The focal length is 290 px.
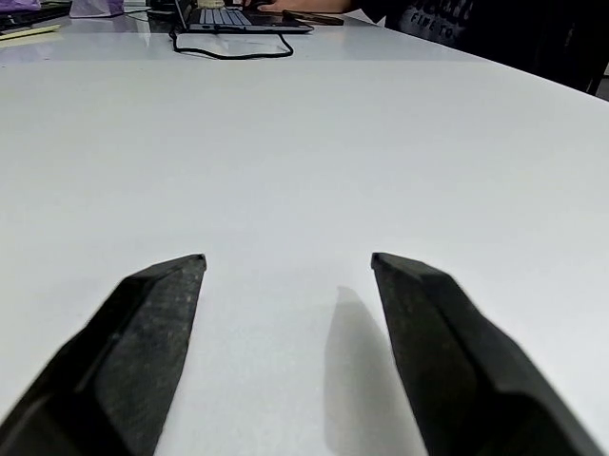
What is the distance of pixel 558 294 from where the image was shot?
0.398ft

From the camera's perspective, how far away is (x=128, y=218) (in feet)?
0.471

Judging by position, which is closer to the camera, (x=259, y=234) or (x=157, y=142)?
(x=259, y=234)

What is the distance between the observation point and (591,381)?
0.094 m

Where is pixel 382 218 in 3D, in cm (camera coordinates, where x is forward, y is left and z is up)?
(15.4, -4.4, 1.3)

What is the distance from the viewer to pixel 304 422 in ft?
0.274

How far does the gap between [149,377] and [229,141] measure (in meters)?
0.178

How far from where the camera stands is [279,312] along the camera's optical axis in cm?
11.0

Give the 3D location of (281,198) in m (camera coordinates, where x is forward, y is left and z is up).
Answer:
(0.162, 0.010, 0.026)

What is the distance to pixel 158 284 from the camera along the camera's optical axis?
72mm

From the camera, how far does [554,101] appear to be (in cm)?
32.3

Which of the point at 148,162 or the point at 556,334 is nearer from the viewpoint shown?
the point at 556,334

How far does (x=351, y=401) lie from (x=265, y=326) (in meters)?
0.038

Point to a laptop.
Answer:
(238, 18)

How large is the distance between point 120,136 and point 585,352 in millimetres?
276

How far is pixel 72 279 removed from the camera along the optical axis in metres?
0.115

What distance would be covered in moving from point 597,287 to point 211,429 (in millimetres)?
165

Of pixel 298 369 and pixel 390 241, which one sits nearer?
pixel 298 369
